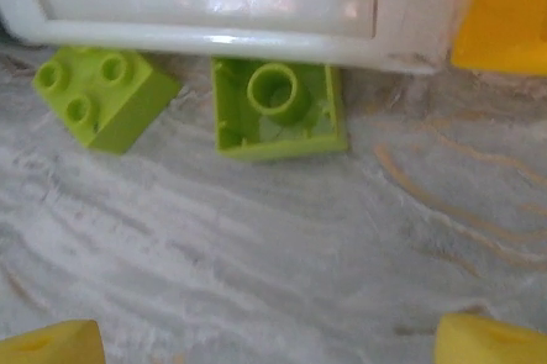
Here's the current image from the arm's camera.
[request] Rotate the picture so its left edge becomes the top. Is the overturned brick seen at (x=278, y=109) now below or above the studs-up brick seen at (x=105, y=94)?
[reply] Below
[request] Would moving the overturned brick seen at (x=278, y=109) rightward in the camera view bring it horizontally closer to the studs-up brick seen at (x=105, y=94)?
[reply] No
